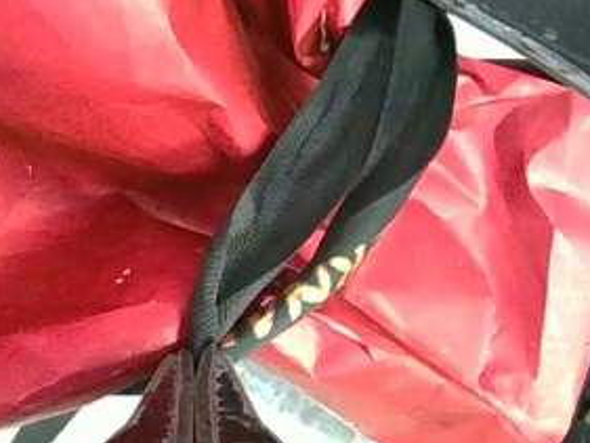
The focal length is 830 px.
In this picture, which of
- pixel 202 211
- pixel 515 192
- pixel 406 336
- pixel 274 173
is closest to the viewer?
pixel 274 173

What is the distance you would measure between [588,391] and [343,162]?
0.257 m

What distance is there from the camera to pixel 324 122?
159 millimetres

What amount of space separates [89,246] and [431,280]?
0.278 ft

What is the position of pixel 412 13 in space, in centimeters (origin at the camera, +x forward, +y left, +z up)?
(18.2, -2.5, 4.4)

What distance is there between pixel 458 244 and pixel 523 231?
22 millimetres

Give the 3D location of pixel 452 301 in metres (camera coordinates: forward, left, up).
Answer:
(0.207, -0.038, -0.020)

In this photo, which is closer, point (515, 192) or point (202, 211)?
point (202, 211)

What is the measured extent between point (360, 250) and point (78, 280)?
5.7 cm

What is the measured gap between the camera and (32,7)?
0.146 m

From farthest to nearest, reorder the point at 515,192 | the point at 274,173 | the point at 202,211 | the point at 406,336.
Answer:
1. the point at 515,192
2. the point at 406,336
3. the point at 202,211
4. the point at 274,173

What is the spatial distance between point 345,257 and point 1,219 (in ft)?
0.233

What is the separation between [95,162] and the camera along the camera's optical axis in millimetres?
165

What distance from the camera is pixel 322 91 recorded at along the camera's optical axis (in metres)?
0.160

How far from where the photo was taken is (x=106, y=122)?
0.519ft

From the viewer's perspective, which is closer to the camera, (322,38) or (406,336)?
(322,38)

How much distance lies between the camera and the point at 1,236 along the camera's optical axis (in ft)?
0.541

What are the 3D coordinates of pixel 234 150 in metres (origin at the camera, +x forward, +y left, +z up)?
(0.165, 0.012, 0.014)

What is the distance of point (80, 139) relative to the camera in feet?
0.526

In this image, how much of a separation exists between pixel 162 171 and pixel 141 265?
2.0 centimetres

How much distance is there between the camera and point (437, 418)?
0.708 ft

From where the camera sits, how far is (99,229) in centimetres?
17.1
